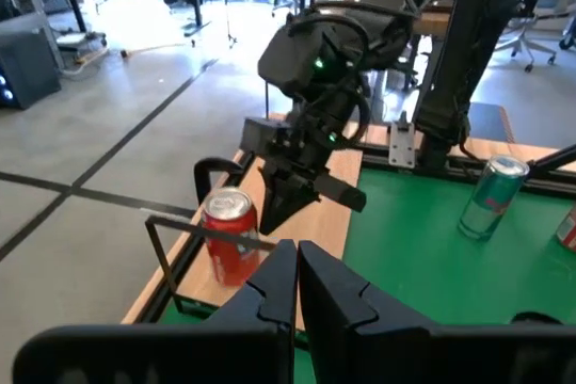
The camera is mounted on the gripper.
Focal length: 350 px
From the camera's view, which side of the can at <506, 171> should you push, left or right, to slide it toward the silver lid at <228, 203>?
right
If a laser dot intended for the silver lid at <228, 203> fell on the can at <506, 171>, would the dot be off to the left or right of where it should be?
right
